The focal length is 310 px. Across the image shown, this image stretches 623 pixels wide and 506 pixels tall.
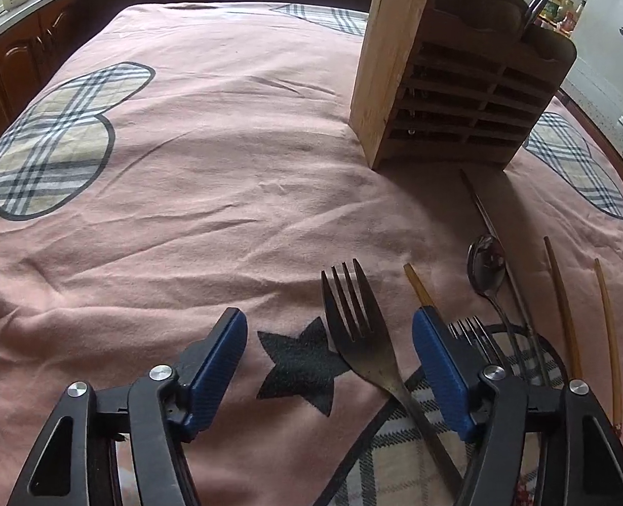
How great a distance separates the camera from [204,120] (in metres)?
0.207

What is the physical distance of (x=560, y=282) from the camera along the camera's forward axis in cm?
17.0

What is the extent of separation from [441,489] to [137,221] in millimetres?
208

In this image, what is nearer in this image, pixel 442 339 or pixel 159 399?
pixel 159 399

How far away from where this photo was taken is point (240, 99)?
22.8cm

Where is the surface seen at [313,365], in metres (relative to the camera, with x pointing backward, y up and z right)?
(-0.131, -0.049, 0.001)

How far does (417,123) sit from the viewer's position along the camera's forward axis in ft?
0.593

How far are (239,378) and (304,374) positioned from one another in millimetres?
27

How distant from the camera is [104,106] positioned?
20.7 centimetres

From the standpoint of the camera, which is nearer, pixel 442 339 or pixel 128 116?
pixel 442 339

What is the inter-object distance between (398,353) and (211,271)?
9.7 centimetres

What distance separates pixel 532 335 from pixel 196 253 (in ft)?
0.646

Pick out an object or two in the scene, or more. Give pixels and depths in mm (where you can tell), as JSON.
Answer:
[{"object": "smaller fork", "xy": [473, 335]}, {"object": "large fork", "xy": [357, 319], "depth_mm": 146}, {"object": "spoon", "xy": [486, 264], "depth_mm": 158}]

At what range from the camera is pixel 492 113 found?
0.181 m

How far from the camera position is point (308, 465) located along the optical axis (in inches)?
4.28

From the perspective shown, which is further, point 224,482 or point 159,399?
point 224,482

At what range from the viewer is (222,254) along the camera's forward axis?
15.2cm

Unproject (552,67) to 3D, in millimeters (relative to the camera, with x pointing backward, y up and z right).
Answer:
(-144, 131, 173)
